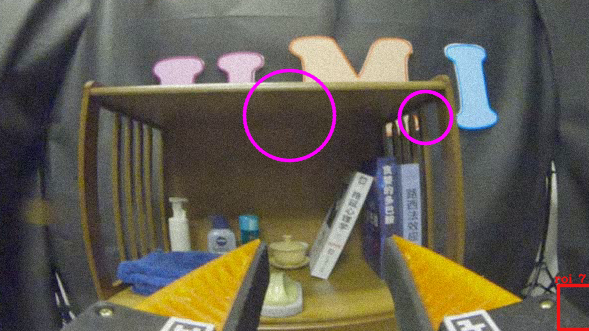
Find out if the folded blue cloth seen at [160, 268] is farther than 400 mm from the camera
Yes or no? Yes.
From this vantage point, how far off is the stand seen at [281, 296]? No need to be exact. The stand seen at [281, 296] sits about 433 mm away.
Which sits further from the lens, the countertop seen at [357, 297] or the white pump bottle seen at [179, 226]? I'd go with the white pump bottle.
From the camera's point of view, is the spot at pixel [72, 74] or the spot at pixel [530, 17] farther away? The spot at pixel [530, 17] is farther.
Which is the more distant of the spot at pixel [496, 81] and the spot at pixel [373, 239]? The spot at pixel [496, 81] lies farther out.
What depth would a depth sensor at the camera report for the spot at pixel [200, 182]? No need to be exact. The spot at pixel [200, 182] sits about 755 mm away.
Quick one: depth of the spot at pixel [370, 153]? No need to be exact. Approximately 767 mm.
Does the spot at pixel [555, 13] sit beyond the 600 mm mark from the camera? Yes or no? Yes.
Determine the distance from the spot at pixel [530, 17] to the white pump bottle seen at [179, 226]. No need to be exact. Just about 1410 mm.
